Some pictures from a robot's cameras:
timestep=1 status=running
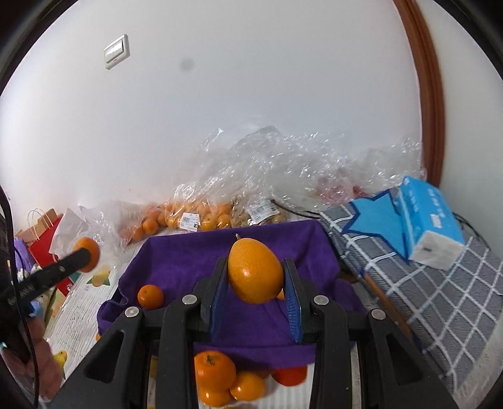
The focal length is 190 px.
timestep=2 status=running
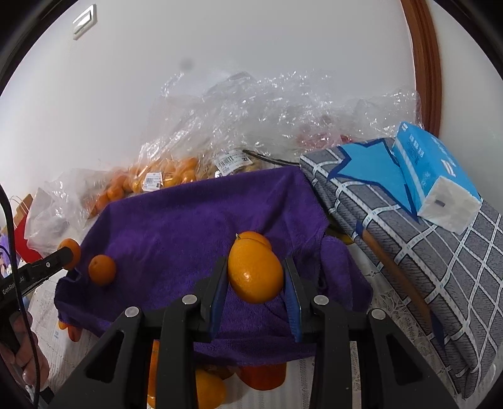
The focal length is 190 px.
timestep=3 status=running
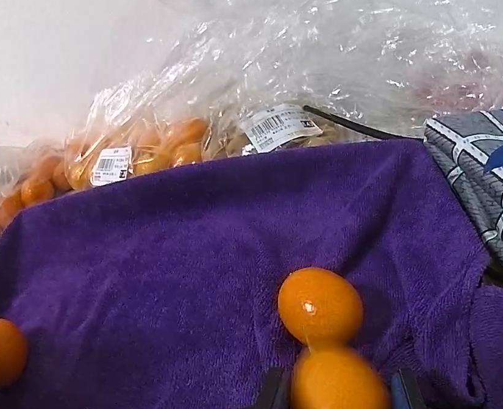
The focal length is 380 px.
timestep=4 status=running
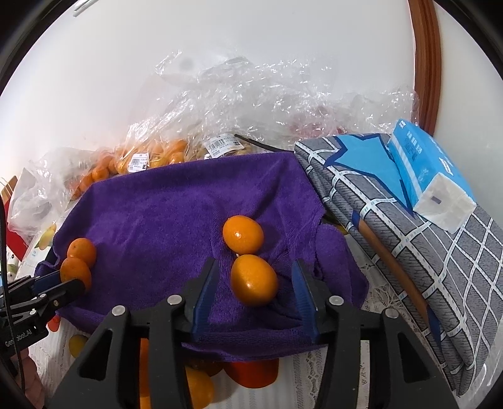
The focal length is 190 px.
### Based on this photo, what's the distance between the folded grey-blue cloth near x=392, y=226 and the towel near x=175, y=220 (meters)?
0.211m

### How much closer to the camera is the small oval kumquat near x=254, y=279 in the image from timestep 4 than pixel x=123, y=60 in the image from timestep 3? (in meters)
0.258m

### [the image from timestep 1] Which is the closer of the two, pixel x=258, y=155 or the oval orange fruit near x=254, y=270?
the oval orange fruit near x=254, y=270

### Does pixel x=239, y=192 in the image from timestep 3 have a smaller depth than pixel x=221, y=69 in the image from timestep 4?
yes

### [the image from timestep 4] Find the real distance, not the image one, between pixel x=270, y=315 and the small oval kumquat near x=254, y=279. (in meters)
0.031m

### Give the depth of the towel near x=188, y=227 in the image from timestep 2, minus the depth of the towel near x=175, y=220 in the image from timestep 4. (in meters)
0.033m

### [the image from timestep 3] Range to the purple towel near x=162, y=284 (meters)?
0.207m

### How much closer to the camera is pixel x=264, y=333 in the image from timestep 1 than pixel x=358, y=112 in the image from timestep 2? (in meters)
0.126m

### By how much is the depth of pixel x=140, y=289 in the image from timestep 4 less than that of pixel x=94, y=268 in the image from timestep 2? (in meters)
0.023m

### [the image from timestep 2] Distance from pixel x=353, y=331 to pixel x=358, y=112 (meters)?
0.399m

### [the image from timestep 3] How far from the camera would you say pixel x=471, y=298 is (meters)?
0.116m

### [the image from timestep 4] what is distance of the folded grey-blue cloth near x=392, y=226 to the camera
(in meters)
0.121m

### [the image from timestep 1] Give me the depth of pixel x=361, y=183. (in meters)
0.360m

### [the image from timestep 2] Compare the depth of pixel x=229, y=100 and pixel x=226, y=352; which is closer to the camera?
pixel x=226, y=352

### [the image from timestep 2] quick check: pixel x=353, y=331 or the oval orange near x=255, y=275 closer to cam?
pixel x=353, y=331

